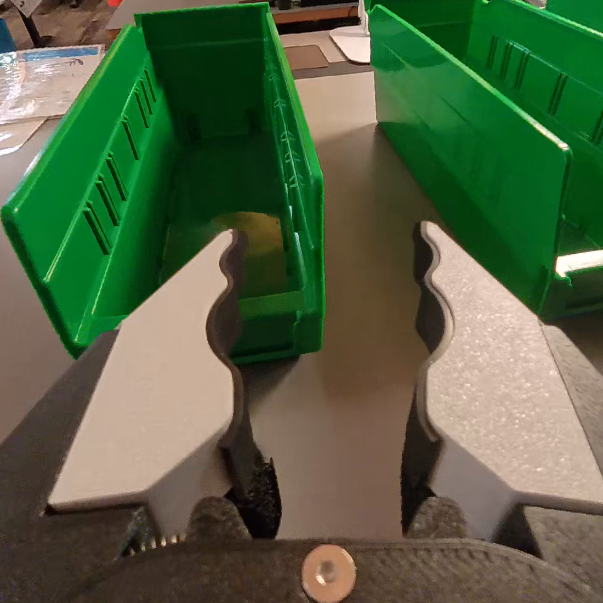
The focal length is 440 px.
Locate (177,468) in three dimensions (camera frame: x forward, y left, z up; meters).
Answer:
(0.069, 0.018, -0.024)

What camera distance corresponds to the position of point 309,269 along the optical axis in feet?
0.582

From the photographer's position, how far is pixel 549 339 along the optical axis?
0.086m

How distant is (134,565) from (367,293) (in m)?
0.210

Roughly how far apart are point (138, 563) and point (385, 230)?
10.27 inches

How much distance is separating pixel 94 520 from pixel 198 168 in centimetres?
33.8

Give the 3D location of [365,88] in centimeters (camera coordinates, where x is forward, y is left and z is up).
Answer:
(46.9, -7.1, 23.8)

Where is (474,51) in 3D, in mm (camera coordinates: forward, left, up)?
(363, -152, 220)

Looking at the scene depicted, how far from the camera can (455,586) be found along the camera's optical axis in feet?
0.165

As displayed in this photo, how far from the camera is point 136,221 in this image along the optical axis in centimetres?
25.0

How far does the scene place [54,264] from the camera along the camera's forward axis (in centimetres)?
16.6

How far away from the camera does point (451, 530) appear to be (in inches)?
2.31

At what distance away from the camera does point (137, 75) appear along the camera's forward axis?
1.012 feet

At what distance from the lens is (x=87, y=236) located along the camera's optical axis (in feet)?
0.637

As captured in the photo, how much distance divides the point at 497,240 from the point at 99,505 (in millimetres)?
209

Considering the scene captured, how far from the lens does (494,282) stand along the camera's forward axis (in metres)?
0.103
